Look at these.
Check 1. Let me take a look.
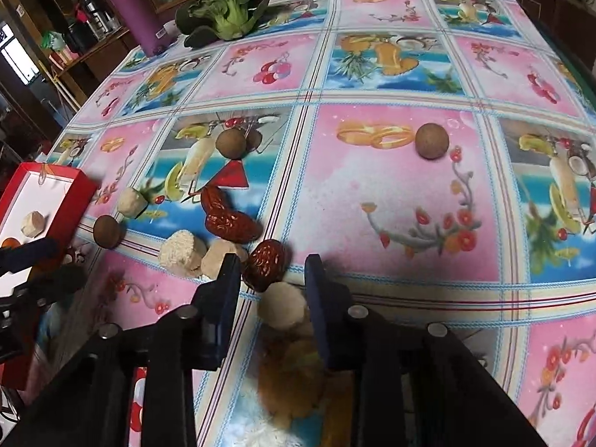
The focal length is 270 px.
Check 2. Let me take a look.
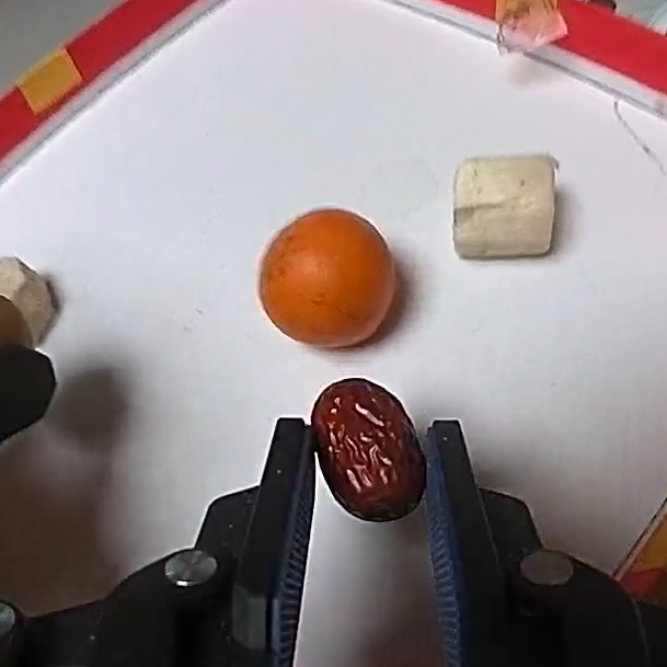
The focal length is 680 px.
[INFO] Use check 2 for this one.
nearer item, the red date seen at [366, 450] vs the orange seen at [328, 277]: the red date
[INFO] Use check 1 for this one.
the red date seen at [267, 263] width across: 2.0 centimeters
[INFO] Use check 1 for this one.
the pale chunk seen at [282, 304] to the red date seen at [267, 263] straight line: 2.3 centimeters
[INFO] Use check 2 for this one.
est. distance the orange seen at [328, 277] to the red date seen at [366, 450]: 4.6 centimeters
